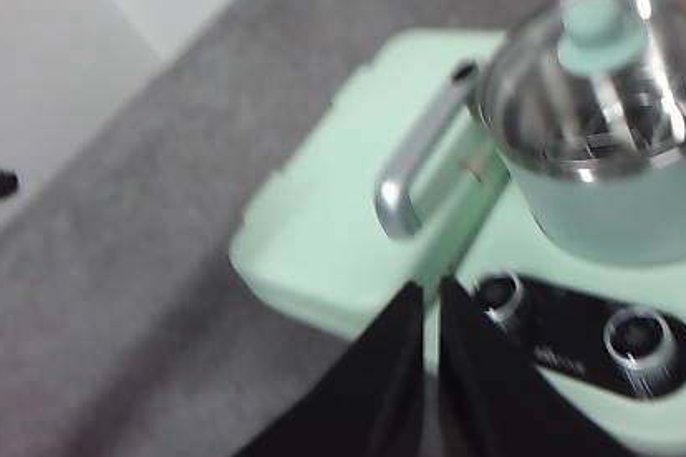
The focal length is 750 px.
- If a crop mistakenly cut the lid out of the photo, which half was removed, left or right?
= right
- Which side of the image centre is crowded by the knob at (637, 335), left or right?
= right
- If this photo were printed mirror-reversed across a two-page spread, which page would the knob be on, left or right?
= left
